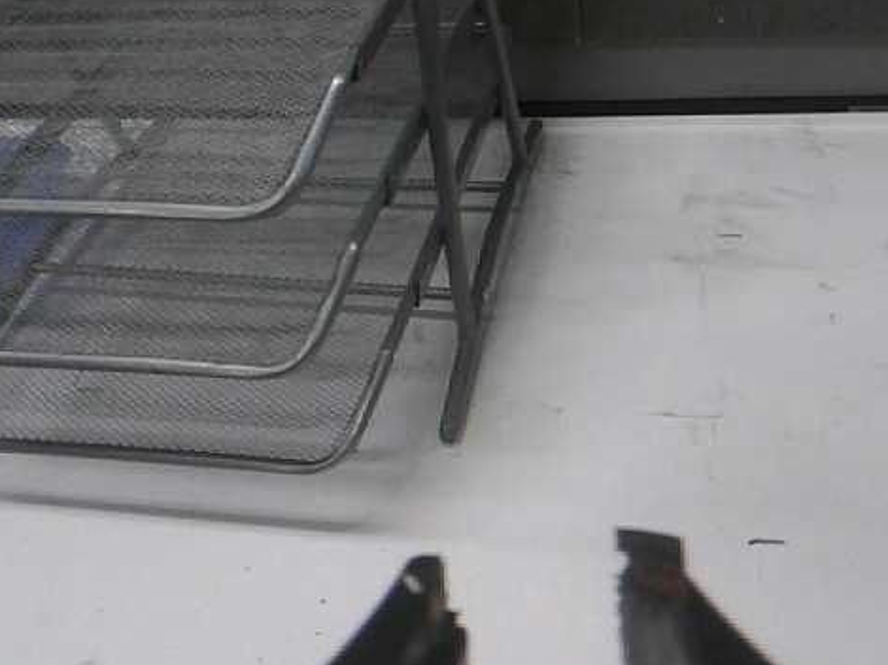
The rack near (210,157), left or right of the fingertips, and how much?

Left by 12.4 cm.

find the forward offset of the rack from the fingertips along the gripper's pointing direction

Around 26.4 cm.

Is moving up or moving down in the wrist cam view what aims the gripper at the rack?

Up.

